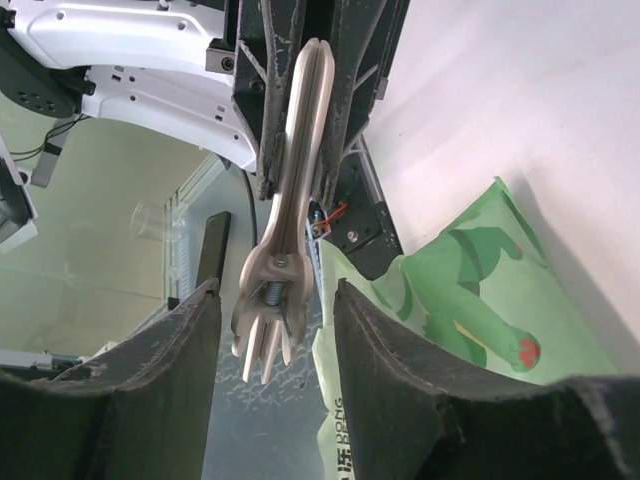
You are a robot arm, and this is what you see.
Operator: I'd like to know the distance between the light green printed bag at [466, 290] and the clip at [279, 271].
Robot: Roughly 275 mm in a straight line.
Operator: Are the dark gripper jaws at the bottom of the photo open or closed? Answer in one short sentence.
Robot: The gripper jaws are open.
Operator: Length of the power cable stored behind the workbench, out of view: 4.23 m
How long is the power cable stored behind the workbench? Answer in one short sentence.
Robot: The power cable is 4.23 m long.
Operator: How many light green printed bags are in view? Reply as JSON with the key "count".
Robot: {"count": 1}
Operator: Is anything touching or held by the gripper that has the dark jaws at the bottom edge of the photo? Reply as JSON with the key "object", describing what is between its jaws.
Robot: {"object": "pinkish metallic clip or tongs with a spring"}
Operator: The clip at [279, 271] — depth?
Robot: Around 134 mm.
